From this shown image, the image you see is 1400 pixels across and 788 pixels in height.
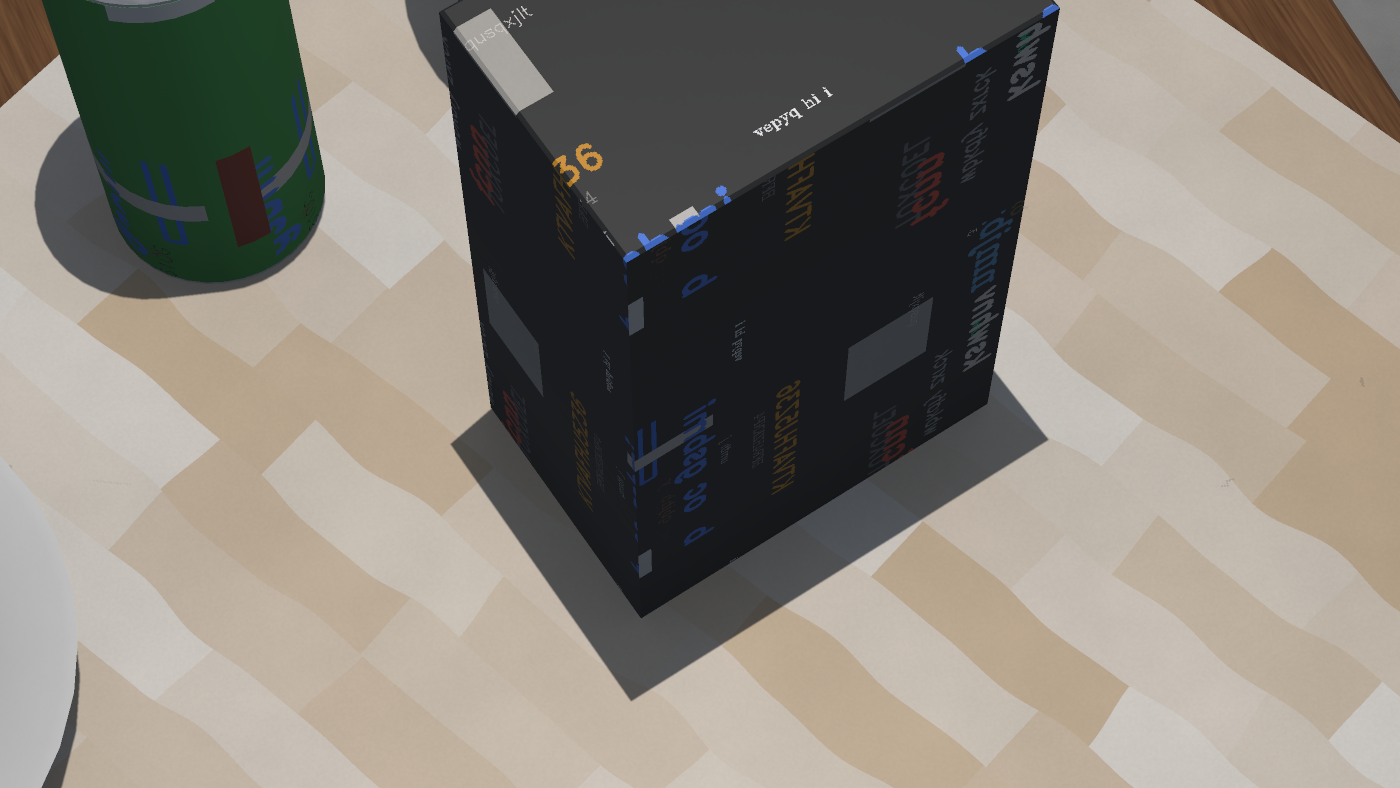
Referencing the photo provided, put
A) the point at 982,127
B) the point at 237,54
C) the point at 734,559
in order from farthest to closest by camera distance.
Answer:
the point at 734,559
the point at 237,54
the point at 982,127

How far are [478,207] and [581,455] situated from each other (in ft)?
0.228

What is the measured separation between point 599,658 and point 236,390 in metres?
0.113

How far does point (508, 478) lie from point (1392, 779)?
0.218 metres

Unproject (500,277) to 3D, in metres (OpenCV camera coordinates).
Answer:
(-0.043, -0.025, 0.710)

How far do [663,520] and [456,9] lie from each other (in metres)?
0.144

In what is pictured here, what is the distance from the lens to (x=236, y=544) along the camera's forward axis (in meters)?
0.780

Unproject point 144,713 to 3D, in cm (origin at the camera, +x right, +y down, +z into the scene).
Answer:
(-12.8, 7.4, 76.1)

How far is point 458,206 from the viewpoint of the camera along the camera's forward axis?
81.9cm

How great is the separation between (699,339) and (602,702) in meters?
0.133

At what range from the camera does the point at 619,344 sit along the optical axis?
64.9 cm

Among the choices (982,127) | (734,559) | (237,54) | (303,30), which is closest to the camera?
(982,127)

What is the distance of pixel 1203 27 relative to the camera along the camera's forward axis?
842 mm

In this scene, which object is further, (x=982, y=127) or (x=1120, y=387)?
(x=1120, y=387)

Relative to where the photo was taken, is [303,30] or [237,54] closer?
[237,54]

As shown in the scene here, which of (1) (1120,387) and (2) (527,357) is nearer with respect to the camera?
(2) (527,357)

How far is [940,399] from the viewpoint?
773 millimetres

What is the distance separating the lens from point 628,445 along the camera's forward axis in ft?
2.258

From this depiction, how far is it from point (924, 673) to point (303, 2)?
240 millimetres

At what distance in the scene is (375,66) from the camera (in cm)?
83.7

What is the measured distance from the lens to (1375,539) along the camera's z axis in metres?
0.780

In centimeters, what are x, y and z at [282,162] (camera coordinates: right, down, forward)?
(-9.8, -5.4, 77.3)

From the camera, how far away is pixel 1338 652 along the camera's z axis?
768mm
